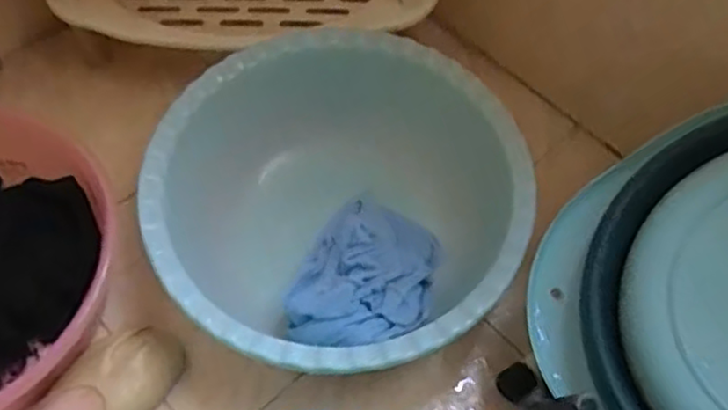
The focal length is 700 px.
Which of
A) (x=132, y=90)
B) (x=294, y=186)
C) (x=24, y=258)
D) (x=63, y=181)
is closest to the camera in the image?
(x=24, y=258)

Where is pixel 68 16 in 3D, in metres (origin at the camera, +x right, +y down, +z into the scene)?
(-0.344, -0.219, 0.808)

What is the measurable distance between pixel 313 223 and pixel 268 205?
0.055 metres

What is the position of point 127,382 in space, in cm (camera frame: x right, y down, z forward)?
(-22.6, 16.9, 66.3)

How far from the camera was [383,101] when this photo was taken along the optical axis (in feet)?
2.615

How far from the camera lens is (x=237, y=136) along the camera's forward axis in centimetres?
77.1

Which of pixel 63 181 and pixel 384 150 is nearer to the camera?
pixel 63 181

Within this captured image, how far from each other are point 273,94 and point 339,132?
0.087m

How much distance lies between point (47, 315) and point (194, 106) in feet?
0.830

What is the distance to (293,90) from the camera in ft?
2.581

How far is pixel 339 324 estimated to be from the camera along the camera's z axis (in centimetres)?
65.7

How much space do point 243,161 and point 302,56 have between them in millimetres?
134

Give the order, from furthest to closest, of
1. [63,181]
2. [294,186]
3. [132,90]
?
[132,90] → [294,186] → [63,181]

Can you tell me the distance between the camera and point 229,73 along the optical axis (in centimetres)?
75.3

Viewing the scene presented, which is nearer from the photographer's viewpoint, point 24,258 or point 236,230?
point 24,258

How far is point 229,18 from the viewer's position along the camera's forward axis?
85.1 cm

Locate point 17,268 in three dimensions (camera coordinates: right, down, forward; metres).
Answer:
(-0.314, 0.058, 0.630)

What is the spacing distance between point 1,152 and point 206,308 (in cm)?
33.3

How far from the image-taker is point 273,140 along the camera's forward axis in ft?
2.596

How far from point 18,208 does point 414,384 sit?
1.386 ft

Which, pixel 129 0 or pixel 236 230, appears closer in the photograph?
pixel 236 230

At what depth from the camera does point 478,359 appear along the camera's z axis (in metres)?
0.732

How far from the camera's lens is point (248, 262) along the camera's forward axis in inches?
29.55
